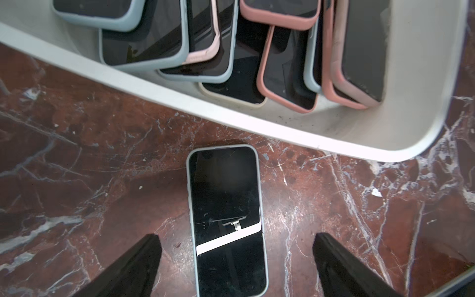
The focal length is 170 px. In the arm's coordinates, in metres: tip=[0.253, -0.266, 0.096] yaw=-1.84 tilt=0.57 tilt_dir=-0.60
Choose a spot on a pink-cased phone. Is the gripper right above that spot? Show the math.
Pink-cased phone: pixel (259, 15)
Spot straight below the gripper: (221, 206)
Error right in the image ≈ 0.031 m
Error up in the image ≈ 0.169 m
Image right, in the arm's axes = (cos(yaw), sin(yaw)) = (cos(-1.84), sin(-1.84)) = (-0.266, -0.964)
Image up, in the arm's axes = (-sin(yaw), cos(yaw)) = (0.964, -0.266)
Move = error right × image right + error up × image up = 0.031 × (-0.266, -0.964) + 0.169 × (0.964, -0.266) = (0.155, -0.075) m
Goal = tip + move = (0.253, -0.266) + (0.155, -0.075) = (0.408, -0.341) m
Distance to move = √(0.155² + (-0.075)²) = 0.172 m
Lined up (within 0.02 m)? 0.172 ≥ 0.02, so no
